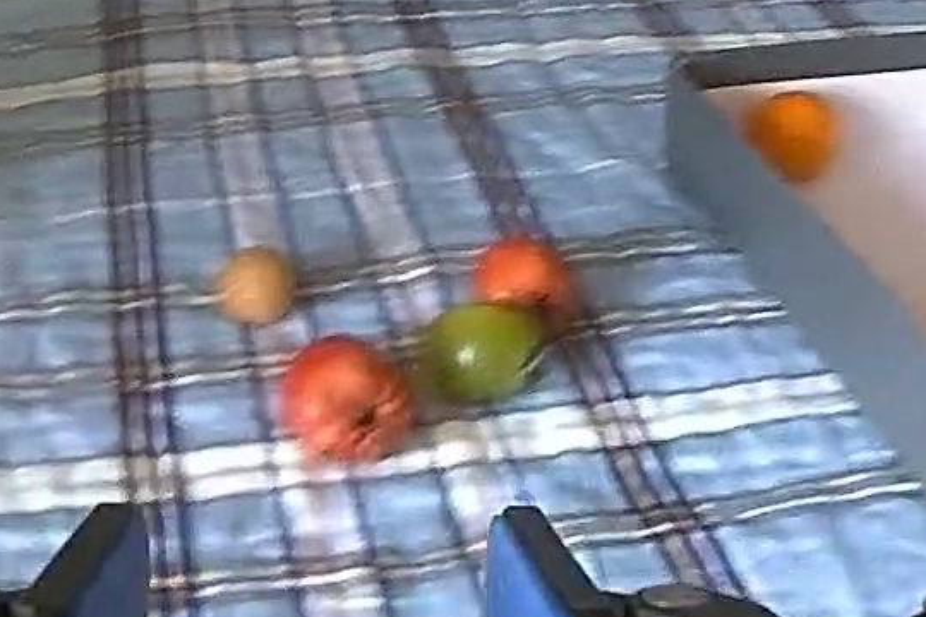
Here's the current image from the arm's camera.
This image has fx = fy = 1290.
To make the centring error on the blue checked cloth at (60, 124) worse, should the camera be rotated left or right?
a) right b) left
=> a) right
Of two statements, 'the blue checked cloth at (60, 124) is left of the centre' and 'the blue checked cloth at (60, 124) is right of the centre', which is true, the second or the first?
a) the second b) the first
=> b) the first
